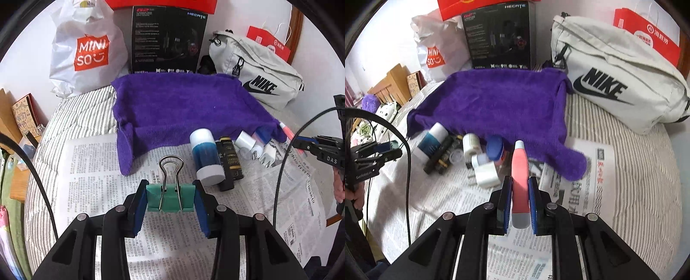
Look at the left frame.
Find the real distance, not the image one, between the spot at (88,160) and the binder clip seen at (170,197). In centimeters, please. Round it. 14
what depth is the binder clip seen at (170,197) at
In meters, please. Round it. 0.10
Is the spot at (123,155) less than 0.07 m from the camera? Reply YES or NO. NO.
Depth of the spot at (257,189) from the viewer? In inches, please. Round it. 7
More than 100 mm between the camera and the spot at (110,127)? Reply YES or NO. YES.
